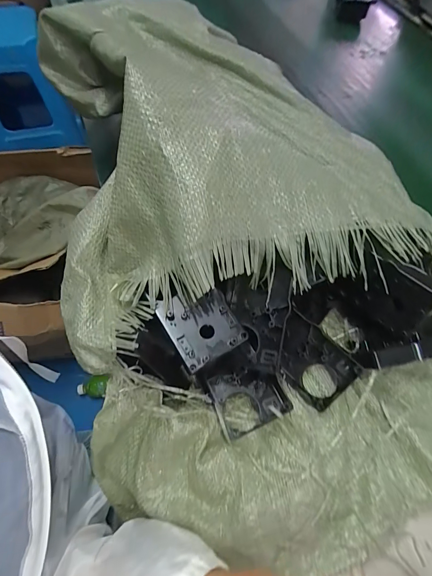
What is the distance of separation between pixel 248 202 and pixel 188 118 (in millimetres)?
80

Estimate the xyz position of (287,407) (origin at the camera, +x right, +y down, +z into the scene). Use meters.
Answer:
(0.062, 0.103, 0.269)

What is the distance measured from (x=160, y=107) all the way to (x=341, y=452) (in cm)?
33.6

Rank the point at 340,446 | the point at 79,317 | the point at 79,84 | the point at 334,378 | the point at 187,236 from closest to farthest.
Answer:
the point at 187,236 → the point at 79,317 → the point at 340,446 → the point at 334,378 → the point at 79,84

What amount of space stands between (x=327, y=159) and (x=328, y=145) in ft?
0.076

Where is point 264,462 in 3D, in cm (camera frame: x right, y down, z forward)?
(4.3, 15.3, 27.4)

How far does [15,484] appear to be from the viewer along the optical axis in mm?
203

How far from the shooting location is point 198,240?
0.761 ft

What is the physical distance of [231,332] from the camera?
0.877 ft

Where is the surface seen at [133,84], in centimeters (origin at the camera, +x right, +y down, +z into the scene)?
(-6.5, -15.9, 24.4)

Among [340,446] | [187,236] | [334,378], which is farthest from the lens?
[334,378]

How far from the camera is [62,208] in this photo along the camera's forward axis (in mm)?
977

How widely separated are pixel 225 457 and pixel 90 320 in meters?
0.166

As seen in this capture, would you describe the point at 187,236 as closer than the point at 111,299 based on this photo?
Yes

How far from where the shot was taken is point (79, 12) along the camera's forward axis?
36.5 centimetres

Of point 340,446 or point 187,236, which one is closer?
point 187,236

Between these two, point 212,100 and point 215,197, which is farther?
point 212,100

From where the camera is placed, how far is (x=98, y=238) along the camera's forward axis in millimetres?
276

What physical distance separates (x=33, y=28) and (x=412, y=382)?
67.68 inches

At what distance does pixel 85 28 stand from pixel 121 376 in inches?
15.13

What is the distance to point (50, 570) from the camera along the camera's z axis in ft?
0.793

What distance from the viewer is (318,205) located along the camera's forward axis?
0.269 m

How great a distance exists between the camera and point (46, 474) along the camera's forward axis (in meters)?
0.228
